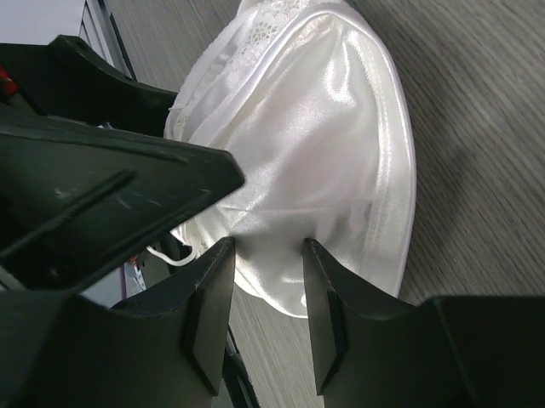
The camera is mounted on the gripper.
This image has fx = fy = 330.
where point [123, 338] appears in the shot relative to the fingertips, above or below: Below.
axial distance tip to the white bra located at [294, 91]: 0.040 m.
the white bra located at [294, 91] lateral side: Right.
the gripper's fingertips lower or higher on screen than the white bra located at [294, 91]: Lower.
